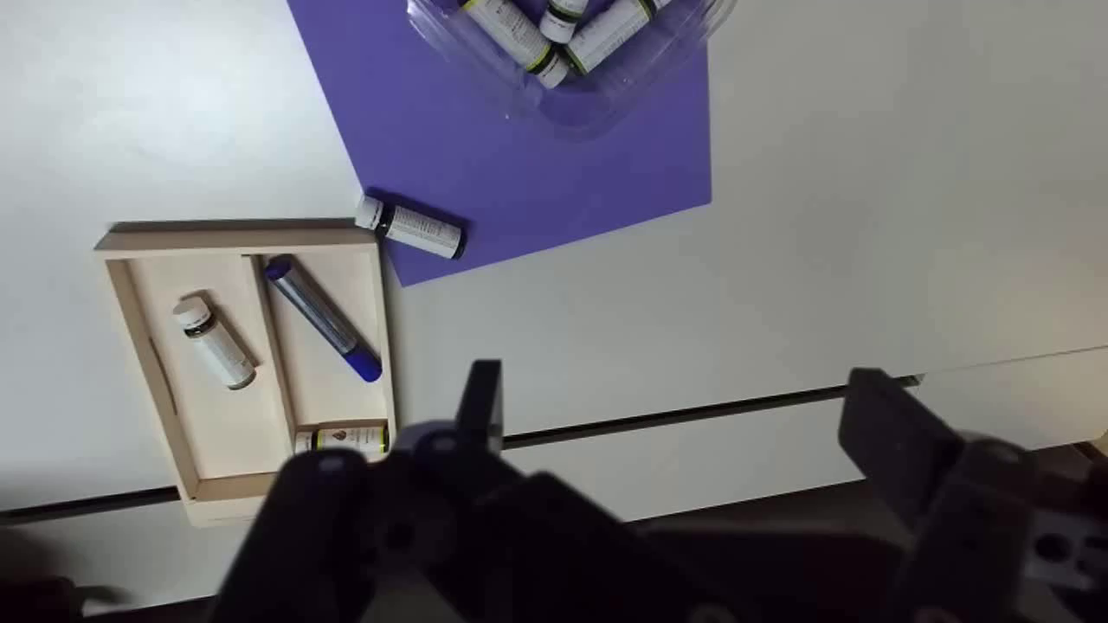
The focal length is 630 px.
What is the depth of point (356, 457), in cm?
11.1
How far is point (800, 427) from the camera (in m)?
0.72
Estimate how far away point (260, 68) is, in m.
0.40
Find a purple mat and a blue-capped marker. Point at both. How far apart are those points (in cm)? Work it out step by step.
Purple mat: at (537, 190), depth ≈ 48.1 cm
Blue-capped marker: at (322, 316), depth ≈ 49.4 cm
Gap across the image ≈ 19.2 cm
Depth gap = 49.4 - 48.1 = 1.3 cm
Distance = √(gap across the image² + depth gap²) = √(19.2² + 1.3²) = 19.2 cm
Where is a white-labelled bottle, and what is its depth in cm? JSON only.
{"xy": [423, 231], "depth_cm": 45.7}
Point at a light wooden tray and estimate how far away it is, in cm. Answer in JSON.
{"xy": [233, 237], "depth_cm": 44.3}
